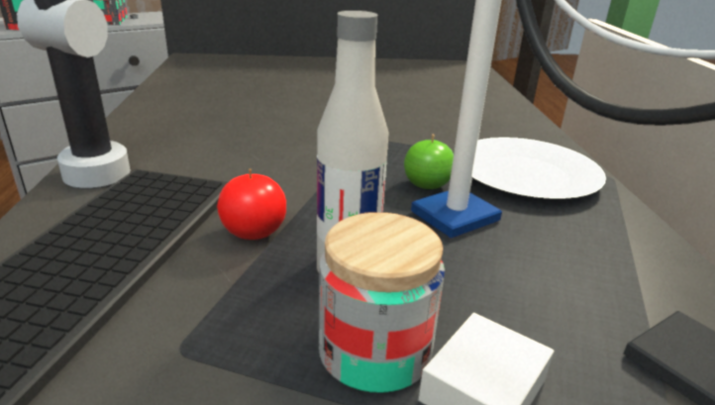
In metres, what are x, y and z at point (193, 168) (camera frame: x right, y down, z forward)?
(-0.214, -0.044, 0.688)

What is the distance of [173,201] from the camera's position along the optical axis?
57.4cm

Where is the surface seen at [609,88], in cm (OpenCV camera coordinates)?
(56.1, -25.3, 117.8)

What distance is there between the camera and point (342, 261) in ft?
1.094

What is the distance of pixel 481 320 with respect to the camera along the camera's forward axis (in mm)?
399

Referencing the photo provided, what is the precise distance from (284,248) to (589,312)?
0.291 meters

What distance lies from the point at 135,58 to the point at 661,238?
1.299 meters

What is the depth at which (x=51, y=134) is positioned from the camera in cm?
137.3

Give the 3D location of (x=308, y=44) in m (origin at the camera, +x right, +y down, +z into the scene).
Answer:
(-0.115, -0.371, 1.243)

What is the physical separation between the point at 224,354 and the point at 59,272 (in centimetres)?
17.7

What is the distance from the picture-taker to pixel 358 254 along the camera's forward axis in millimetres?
340

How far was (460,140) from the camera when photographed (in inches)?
21.64

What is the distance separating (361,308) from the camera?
0.333m

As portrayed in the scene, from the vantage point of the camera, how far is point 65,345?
38.3cm

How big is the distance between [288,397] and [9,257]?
301 mm

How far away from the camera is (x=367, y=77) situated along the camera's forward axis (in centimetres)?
41.0

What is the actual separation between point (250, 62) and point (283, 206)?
744mm
